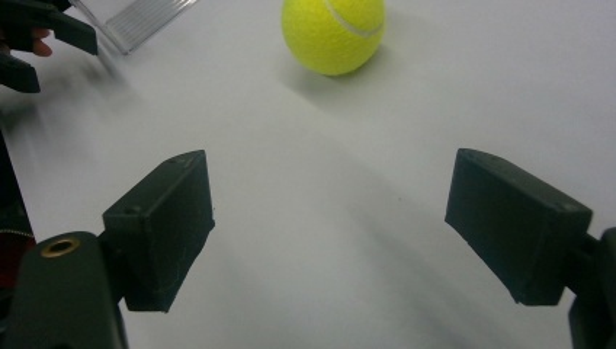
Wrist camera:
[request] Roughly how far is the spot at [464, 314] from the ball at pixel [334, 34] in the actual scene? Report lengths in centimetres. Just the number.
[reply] 15.5
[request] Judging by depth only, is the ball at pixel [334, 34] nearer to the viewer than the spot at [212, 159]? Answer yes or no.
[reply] yes
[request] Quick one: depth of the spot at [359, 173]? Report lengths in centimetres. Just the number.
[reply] 17.9
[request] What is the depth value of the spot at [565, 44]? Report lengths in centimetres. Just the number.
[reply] 18.2
